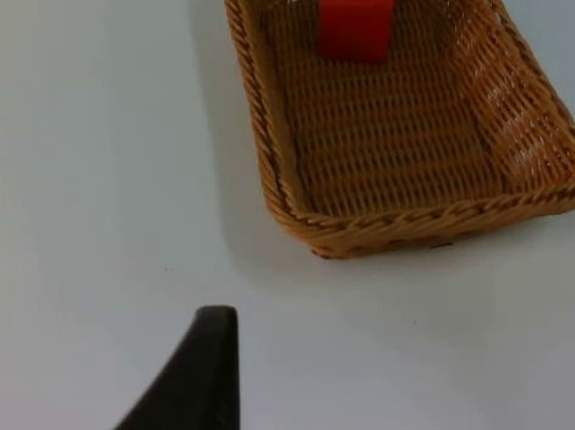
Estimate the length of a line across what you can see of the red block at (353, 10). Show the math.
True size ≈ 5.0 cm
Edge pixels: (319, 8), (392, 14)
Apparent size = sqrt((392 - 319)^2 + (14 - 8)^2) = 73 px
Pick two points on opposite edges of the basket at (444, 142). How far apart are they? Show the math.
True size ≈ 18.8 cm
Edge pixels: (249, 107), (528, 46)
Apparent size = sqrt((528 - 249)^2 + (107 - 46)^2) = 286 px
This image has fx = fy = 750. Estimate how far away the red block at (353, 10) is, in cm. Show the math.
Distance from the camera = focal length * true size / apparent size = 750 * 5.0 / 73 = 51.4 cm
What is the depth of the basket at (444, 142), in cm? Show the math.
Distance from the camera = focal length * true size / apparent size = 750 * 18.8 / 286 = 49.3 cm
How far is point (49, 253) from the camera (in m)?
0.475
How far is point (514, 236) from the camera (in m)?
0.470
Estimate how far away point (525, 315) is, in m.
0.435
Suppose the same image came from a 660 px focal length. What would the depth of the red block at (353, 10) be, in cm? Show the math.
Distance from the camera = focal length * true size / apparent size = 660 * 5.0 / 73 = 45.2 cm
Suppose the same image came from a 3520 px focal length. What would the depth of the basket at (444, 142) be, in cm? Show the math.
Distance from the camera = focal length * true size / apparent size = 3520 * 18.8 / 286 = 231.4 cm
